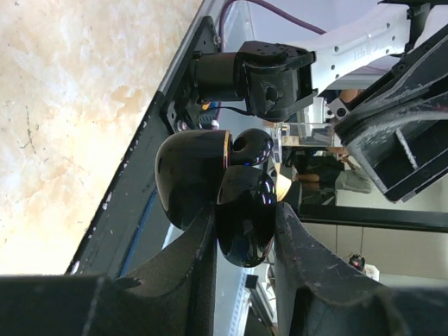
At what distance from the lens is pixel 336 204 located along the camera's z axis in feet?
14.846

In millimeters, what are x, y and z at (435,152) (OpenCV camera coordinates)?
(121, -9, 205)

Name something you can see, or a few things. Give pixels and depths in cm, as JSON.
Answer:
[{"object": "glossy black earbud", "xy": [246, 212], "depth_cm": 12.9}]

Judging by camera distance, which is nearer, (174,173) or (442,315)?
(442,315)

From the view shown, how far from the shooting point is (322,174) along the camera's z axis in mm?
4729

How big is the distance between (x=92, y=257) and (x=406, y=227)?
14.852 ft

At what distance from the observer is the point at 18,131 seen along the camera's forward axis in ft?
0.809

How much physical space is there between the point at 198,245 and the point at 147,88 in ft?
1.046

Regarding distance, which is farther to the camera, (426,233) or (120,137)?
(426,233)

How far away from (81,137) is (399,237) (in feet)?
15.081

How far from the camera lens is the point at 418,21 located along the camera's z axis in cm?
48.6

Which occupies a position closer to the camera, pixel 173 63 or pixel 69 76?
pixel 69 76

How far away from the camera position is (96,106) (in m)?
0.319

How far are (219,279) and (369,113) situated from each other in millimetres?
522

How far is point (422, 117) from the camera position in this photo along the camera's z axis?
0.563ft

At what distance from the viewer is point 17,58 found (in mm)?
243

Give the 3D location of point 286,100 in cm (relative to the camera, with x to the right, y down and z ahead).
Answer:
(7.4, -8.0, 43.6)

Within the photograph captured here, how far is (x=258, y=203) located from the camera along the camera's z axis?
0.130m
